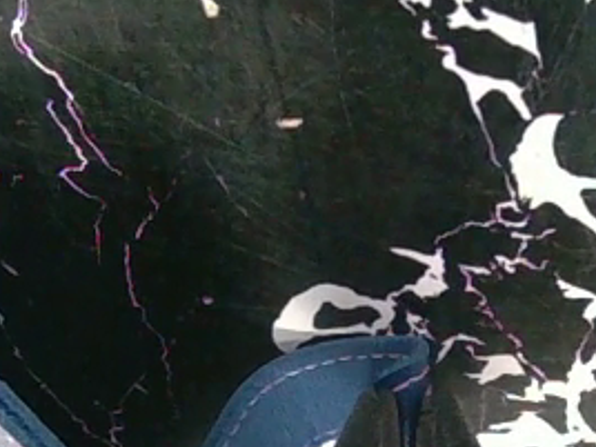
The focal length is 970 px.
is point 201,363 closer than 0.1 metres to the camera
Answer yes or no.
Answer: no
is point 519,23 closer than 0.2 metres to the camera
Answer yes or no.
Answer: yes
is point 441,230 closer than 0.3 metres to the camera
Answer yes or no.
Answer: yes
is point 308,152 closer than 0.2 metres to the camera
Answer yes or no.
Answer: yes
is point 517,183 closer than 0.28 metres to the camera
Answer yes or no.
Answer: yes
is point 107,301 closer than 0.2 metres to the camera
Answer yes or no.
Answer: yes
